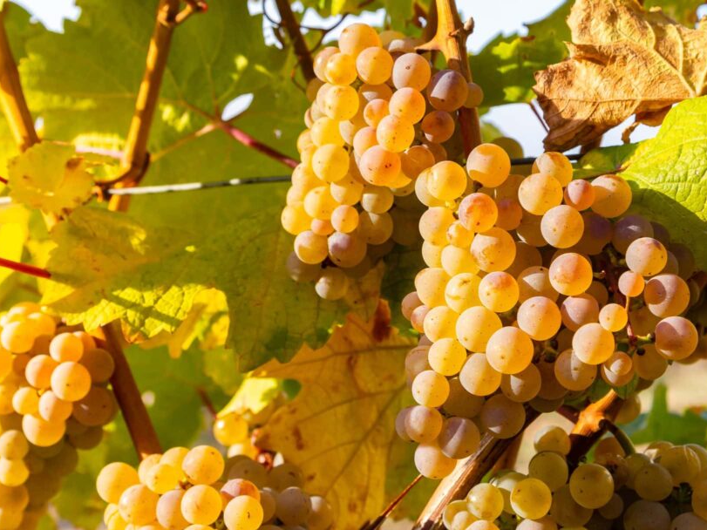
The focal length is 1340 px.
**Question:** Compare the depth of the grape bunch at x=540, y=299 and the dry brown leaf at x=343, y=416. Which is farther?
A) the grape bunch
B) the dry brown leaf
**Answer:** B)

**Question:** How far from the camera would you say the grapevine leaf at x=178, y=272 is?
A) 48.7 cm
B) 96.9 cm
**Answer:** A)

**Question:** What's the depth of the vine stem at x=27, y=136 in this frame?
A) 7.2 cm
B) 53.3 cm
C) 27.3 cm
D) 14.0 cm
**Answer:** B)

